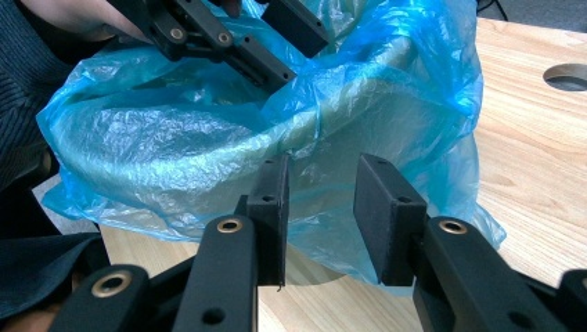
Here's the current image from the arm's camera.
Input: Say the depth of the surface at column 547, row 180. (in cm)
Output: Its depth is about 26.6cm.
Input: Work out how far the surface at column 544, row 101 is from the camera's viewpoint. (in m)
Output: 0.320m or so.
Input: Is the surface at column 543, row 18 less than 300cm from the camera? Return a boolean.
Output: true
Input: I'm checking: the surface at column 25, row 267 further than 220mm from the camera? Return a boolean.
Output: true
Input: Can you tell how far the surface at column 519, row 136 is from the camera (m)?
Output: It's roughly 0.302m from the lens.
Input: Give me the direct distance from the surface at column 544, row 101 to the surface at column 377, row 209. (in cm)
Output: The distance is about 35.0cm.
